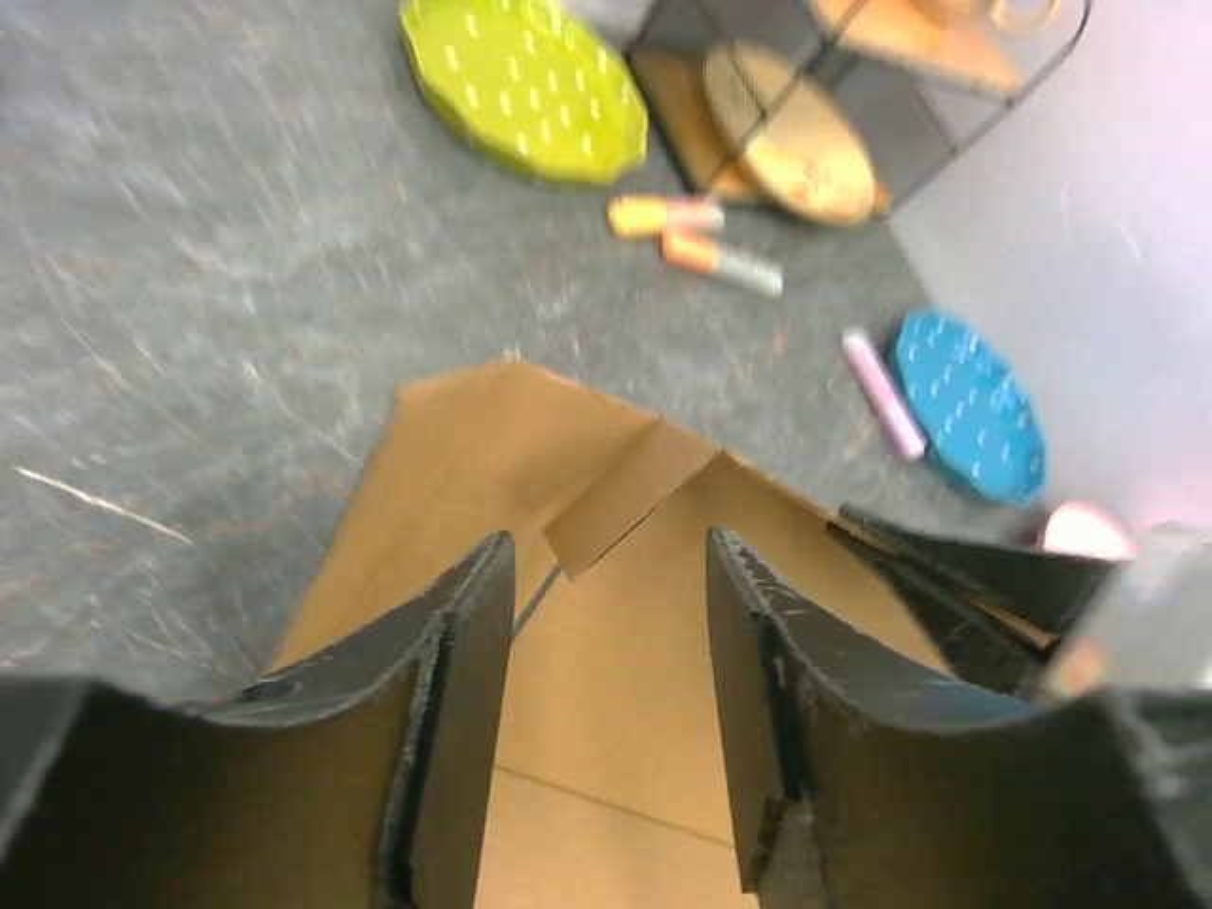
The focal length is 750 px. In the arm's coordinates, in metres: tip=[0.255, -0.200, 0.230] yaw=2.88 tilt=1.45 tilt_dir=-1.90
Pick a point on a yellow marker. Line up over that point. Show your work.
Yellow marker: at (637, 216)
Where the gripper would land: (351, 739)
Gap right in the image: about 0.131 m
Gap up in the image: about 0.373 m
Image right, in the arm's axes = (cos(yaw), sin(yaw)) = (cos(2.88), sin(2.88)) = (-0.966, 0.259)
Image up, in the arm's axes = (-sin(yaw), cos(yaw)) = (-0.259, -0.966)
Move = gap right * image right + gap up * image up = 0.131 * (-0.966, 0.259) + 0.373 * (-0.259, -0.966) = (-0.223, -0.326) m
New position = tip + move = (0.255, -0.200) + (-0.223, -0.326) = (0.032, -0.526) m
Distance to move = sqrt((-0.223)^2 + (-0.326)^2) = 0.395 m
Lined up before the move (within 0.02 m)? 0.395 >= 0.02, so no
